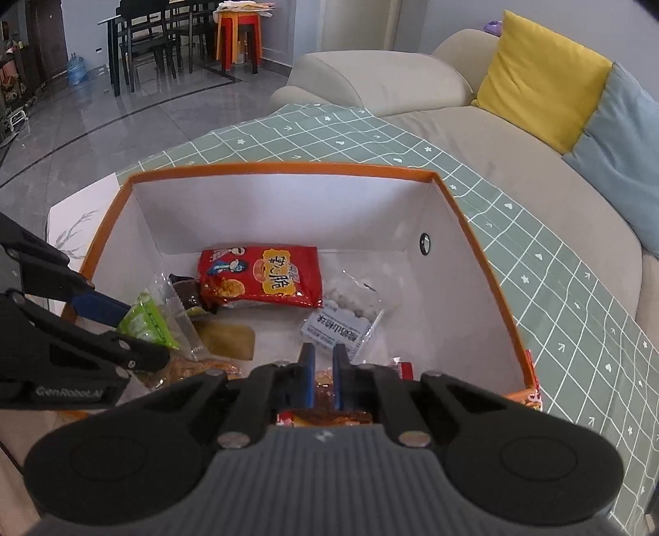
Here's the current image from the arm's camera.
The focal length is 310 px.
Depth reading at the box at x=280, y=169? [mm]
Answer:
251
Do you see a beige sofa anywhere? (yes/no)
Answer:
yes
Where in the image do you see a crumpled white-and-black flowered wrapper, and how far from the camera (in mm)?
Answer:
not in this picture
